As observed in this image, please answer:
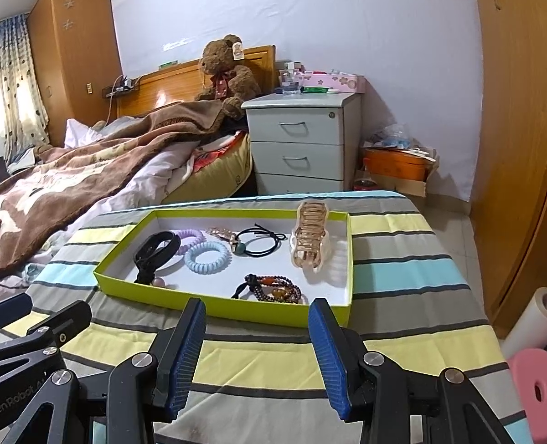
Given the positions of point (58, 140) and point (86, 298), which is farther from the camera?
point (58, 140)

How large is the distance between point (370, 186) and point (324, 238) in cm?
92.5

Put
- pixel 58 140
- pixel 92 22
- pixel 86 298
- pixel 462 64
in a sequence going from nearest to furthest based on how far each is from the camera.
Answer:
pixel 86 298
pixel 462 64
pixel 92 22
pixel 58 140

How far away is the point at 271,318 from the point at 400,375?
6.80 inches

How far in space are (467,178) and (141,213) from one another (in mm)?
1441

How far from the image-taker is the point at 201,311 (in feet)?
0.350

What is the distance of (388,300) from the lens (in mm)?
248

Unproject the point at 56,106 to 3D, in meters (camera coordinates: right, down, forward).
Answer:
(-1.796, -1.015, 1.690)

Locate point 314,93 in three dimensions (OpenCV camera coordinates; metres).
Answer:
(0.185, -0.567, 1.135)

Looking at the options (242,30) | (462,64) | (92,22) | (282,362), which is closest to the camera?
(282,362)

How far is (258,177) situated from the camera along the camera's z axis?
1194 mm

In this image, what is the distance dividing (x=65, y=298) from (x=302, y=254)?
300 millimetres

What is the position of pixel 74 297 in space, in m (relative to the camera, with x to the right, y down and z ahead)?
(-0.250, 0.093, 0.280)

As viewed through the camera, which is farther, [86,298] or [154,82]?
[154,82]

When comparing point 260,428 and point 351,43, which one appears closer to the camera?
point 260,428

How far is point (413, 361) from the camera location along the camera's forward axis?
0.186m

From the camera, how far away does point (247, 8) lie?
4.099ft

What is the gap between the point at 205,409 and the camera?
0.171 meters

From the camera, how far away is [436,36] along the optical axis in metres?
0.931

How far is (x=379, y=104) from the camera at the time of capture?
4.018ft

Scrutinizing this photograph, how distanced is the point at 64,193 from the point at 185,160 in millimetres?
456

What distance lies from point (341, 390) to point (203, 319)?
0.063 m

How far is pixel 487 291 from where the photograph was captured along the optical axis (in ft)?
2.365
